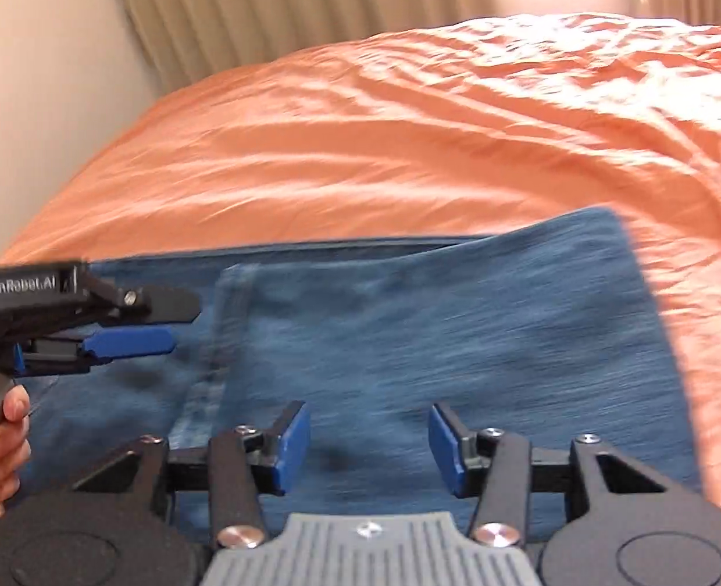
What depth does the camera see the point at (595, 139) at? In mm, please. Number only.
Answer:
352
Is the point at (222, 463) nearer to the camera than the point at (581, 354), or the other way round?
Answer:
point at (222, 463)
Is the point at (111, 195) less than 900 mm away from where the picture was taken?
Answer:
yes
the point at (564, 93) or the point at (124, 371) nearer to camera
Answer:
point at (124, 371)
